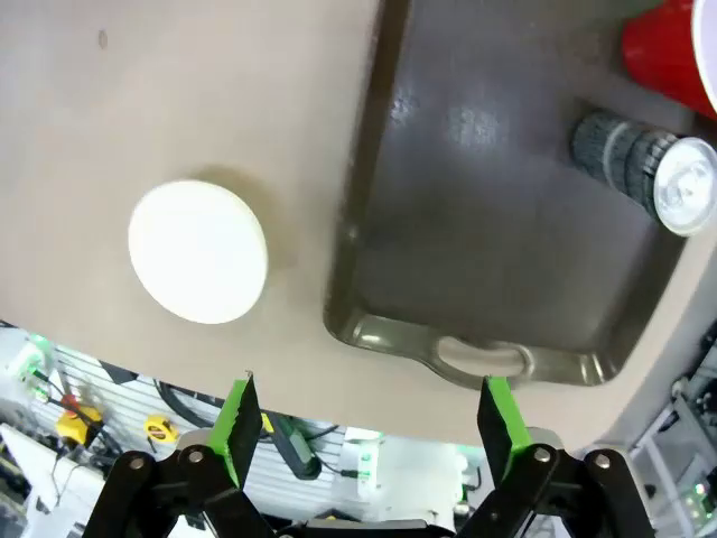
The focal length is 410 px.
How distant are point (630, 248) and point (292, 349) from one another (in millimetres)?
319

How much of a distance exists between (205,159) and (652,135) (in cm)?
30.5

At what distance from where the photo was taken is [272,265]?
0.332 meters

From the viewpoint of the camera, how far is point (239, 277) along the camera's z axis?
11.09 inches

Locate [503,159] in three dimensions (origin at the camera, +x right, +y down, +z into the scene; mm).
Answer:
(104, -85, 272)

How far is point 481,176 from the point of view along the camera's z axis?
280mm

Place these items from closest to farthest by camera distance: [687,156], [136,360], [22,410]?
1. [687,156]
2. [136,360]
3. [22,410]

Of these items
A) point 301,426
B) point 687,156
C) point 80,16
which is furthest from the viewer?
point 301,426

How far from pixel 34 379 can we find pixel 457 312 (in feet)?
2.561

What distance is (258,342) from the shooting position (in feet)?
1.222

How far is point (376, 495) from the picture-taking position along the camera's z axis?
0.544 metres

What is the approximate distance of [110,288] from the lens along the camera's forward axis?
1.185 feet

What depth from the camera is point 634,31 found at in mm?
195

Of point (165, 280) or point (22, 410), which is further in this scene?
point (22, 410)

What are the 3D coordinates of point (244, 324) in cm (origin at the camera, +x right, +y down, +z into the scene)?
(-10.6, 4.3, 36.3)

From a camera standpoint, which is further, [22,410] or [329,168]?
[22,410]

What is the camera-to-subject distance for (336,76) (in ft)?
0.847

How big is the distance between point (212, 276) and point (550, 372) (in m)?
0.304

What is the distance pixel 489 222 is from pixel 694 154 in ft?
0.542

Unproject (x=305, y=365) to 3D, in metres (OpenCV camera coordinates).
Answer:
(-0.052, 0.085, 0.382)

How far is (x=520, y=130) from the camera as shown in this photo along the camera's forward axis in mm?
261

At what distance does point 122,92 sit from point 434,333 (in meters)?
0.337

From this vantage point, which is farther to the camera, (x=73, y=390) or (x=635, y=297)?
(x=73, y=390)
